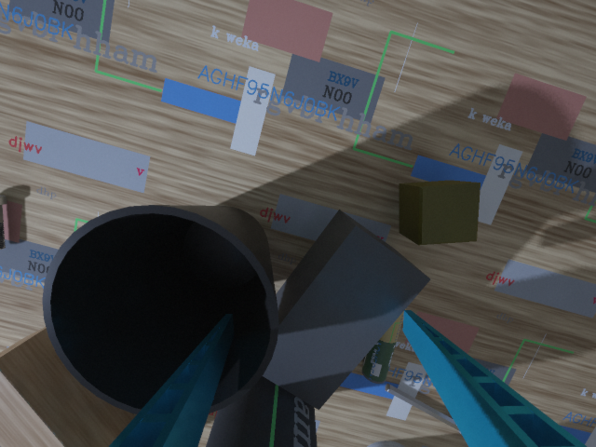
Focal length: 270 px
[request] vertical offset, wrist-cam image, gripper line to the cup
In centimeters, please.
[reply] up by 0.5 cm
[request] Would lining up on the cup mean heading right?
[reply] no
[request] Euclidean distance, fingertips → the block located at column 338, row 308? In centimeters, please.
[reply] ~1.3 cm
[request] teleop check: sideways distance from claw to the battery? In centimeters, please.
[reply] right by 5.0 cm
